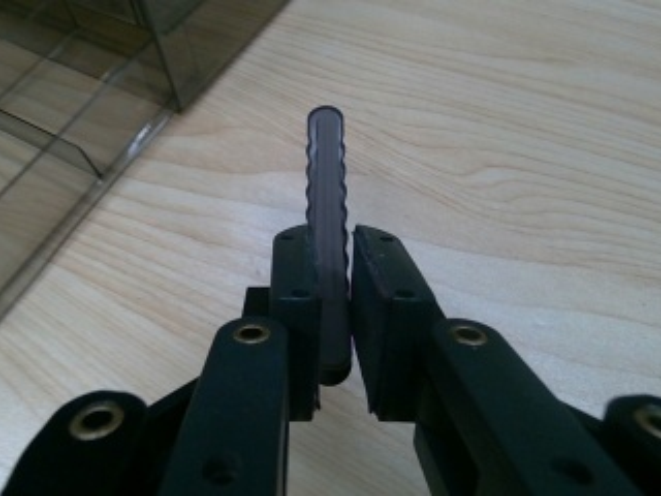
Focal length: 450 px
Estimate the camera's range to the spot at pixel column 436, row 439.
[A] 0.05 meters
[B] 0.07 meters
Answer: B
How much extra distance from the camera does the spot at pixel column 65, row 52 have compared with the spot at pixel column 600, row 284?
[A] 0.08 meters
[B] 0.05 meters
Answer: B
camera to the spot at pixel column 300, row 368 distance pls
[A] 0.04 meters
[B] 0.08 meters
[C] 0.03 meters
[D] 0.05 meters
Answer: B
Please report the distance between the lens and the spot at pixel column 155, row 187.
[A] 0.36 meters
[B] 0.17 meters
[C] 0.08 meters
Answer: B
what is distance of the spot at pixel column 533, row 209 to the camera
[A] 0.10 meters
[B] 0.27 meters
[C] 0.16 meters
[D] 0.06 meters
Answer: C
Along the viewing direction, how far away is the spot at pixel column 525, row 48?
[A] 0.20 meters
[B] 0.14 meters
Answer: A
